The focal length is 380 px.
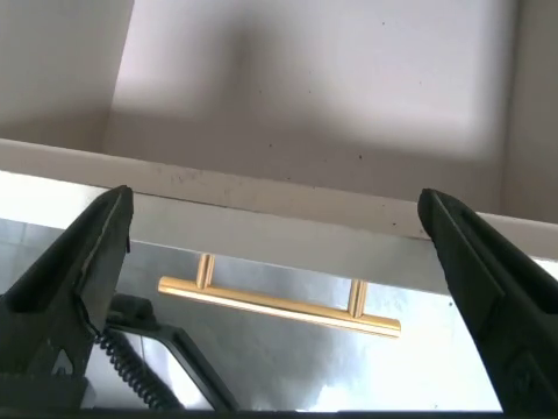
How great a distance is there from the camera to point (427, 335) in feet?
2.085

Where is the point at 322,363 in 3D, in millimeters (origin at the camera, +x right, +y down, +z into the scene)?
(71, 257, 640)

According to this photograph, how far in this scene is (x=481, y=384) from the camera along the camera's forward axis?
2.049 ft

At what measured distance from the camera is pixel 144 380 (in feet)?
1.492

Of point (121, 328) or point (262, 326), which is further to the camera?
point (262, 326)

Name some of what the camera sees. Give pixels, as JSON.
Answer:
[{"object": "gold handle", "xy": [280, 309]}]

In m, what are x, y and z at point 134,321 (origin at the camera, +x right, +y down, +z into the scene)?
(-0.192, 0.148, 0.487)

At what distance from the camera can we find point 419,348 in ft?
2.077

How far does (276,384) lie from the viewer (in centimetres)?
64.2

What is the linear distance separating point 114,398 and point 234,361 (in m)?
0.242

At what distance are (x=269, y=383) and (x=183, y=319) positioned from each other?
0.602 ft

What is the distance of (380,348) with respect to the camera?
2.089ft

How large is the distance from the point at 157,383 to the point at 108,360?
0.067 m

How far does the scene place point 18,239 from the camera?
0.666 metres

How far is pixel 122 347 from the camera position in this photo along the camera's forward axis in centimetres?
45.9

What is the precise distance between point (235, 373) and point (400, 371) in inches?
10.74
